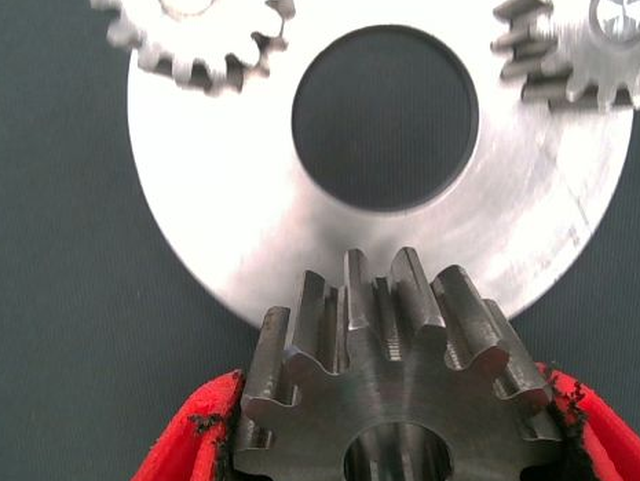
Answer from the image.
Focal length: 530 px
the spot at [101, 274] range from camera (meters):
0.157
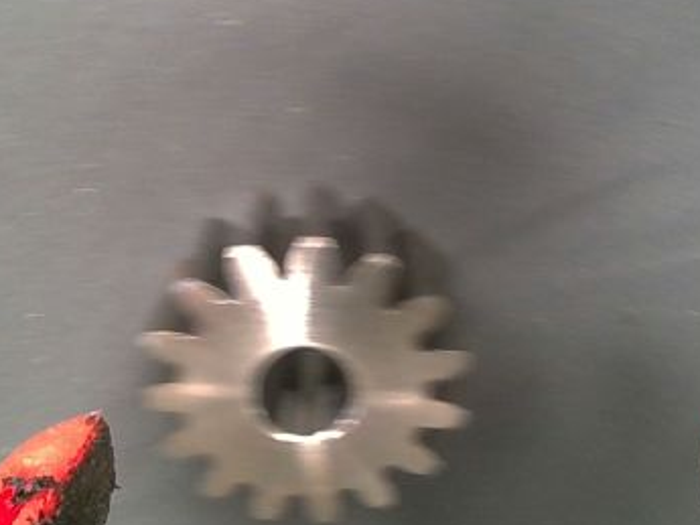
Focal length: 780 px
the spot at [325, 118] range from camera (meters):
0.136
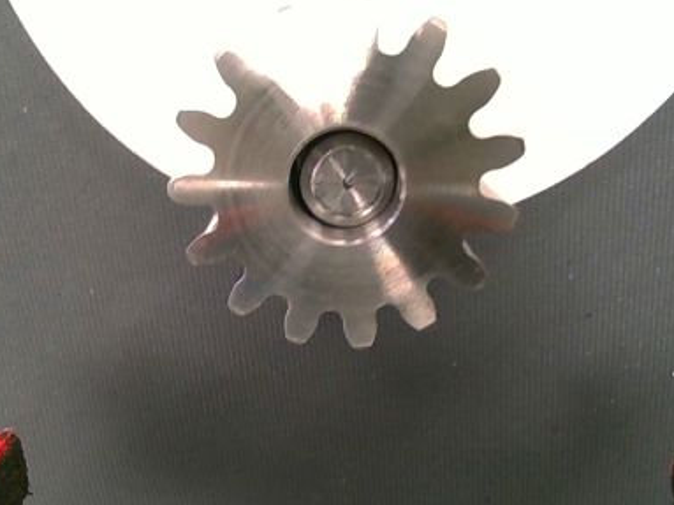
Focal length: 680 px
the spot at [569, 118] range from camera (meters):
0.126
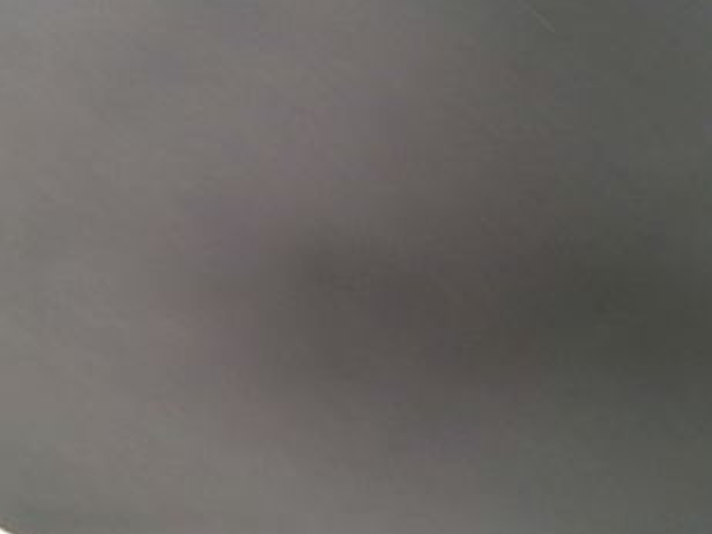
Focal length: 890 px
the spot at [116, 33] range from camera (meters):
0.167
